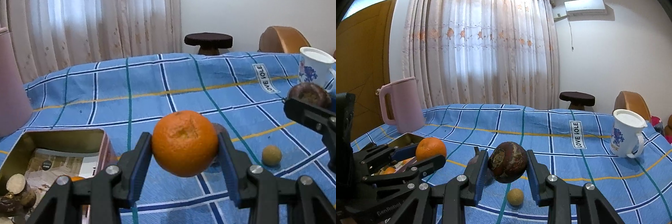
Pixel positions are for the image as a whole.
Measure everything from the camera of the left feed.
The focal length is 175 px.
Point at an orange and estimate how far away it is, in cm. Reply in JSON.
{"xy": [184, 142], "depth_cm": 10.1}
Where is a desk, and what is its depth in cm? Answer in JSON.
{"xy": [189, 80], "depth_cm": 37.5}
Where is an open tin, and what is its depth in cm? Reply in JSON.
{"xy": [61, 134], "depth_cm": 18.5}
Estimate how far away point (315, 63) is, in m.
0.31
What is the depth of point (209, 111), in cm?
30.1
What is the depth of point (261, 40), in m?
1.86
